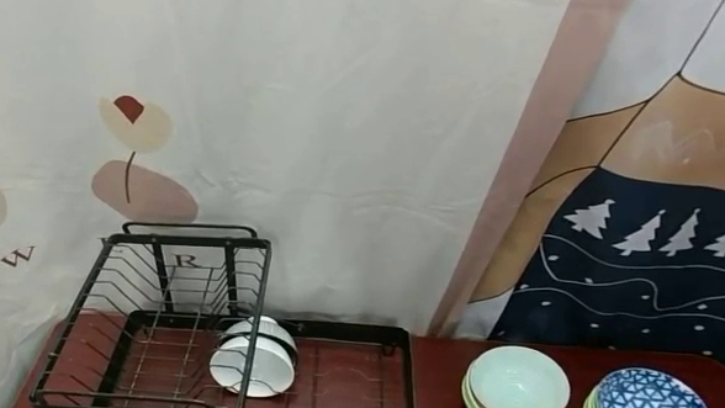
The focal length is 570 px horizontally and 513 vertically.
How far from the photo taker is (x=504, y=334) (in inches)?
34.11

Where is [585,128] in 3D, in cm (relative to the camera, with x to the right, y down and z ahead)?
(22.0, -8.1, 64.0)

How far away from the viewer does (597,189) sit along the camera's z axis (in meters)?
0.69

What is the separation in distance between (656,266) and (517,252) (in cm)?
15.7

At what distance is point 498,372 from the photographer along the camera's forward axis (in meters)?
0.72

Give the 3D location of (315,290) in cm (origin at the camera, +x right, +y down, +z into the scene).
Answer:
(-6.7, 13.5, 80.5)

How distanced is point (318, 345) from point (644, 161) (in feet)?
1.58

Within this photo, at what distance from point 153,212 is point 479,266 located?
0.43m

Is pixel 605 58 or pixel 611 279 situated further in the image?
pixel 611 279

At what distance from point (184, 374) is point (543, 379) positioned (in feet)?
1.38

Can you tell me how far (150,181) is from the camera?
2.246ft

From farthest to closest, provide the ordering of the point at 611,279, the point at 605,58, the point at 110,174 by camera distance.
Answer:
1. the point at 611,279
2. the point at 110,174
3. the point at 605,58

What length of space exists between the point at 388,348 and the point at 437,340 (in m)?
0.09

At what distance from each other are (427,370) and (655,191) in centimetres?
38.8

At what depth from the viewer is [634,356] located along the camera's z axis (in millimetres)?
875

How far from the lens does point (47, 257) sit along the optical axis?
2.502 feet

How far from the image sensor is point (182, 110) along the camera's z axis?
23.98 inches

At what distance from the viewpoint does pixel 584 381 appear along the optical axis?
0.82 metres

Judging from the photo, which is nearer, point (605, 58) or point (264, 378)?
point (605, 58)

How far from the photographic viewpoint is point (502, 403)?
696 mm

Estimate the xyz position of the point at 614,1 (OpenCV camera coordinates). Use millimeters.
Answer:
(201, -180, 535)

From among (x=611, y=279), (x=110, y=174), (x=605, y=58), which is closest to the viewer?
(x=605, y=58)
